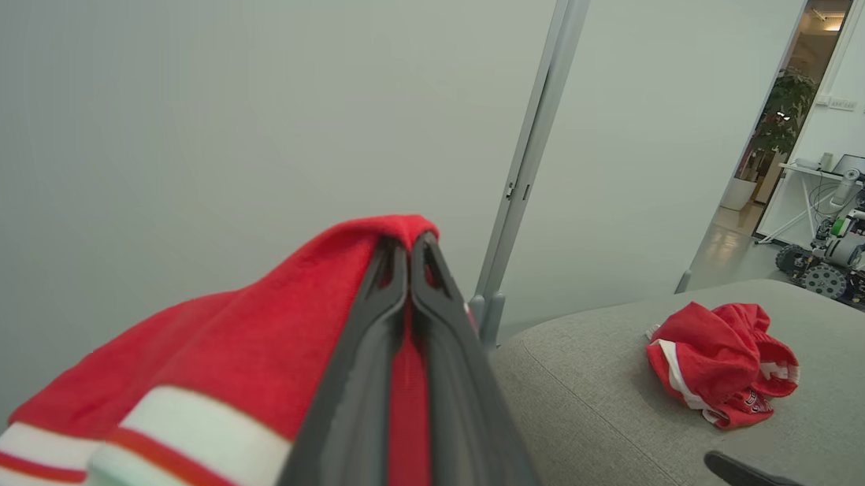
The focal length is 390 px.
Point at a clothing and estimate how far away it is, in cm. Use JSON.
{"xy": [722, 365], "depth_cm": 37.7}
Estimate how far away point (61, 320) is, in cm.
47.2
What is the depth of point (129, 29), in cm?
39.8
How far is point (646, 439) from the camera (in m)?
0.403
